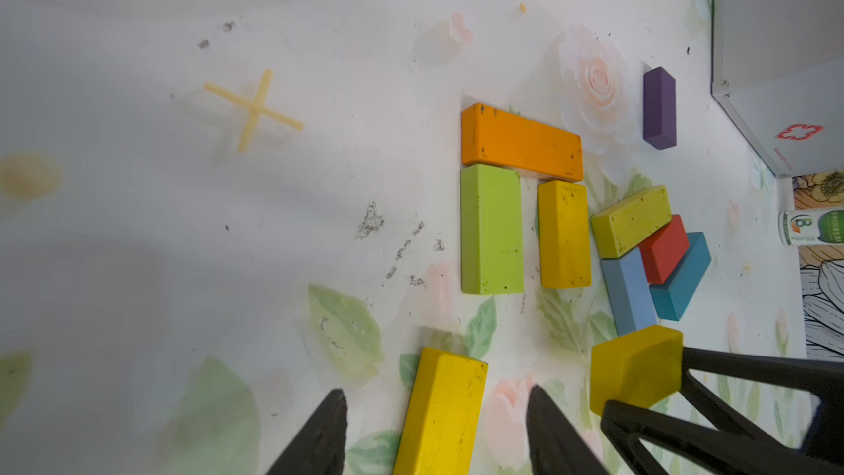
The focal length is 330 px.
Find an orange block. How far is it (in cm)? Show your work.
Location: (508, 140)
Endpoints: (518, 170), (526, 119)
Size in the image = √((526 − 518)² + (170 − 119)²) = 52 px
Physical size ≈ 2.9 cm
Distance = focal length × physical size ÷ size in the image = 330 × 2.9 ÷ 52 = 18.4 cm
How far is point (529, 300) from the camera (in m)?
0.194
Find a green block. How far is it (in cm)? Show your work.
Location: (491, 229)
Endpoints: (461, 229), (521, 229)
Size in the image = 521 − 461 = 60 px
Physical size ≈ 3.2 cm
Distance = focal length × physical size ÷ size in the image = 330 × 3.2 ÷ 60 = 17.6 cm
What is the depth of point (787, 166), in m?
0.476
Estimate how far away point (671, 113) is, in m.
0.291
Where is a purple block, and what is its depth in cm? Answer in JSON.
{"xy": [659, 135], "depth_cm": 27.9}
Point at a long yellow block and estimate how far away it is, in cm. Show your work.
Location: (436, 449)
Endpoints: (402, 436), (472, 452)
Size in the image = √((472 − 402)² + (452 − 436)²) = 72 px
Physical size ≈ 3.2 cm
Distance = focal length × physical size ÷ size in the image = 330 × 3.2 ÷ 72 = 14.7 cm
